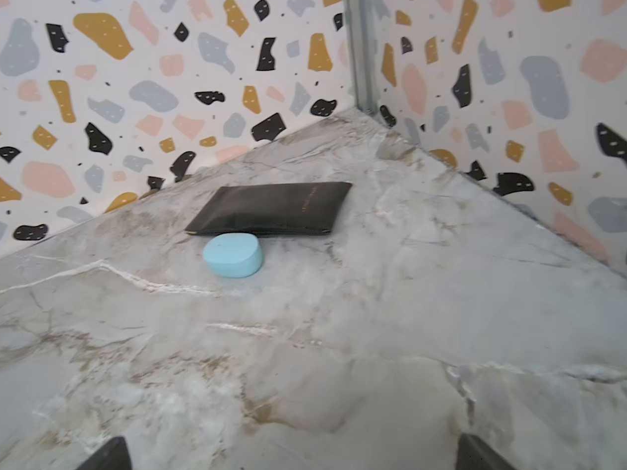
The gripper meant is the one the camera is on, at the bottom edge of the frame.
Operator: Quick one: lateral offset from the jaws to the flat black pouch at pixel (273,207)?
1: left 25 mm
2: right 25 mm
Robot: 1
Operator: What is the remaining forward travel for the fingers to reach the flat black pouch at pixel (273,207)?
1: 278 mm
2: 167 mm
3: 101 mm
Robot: 1
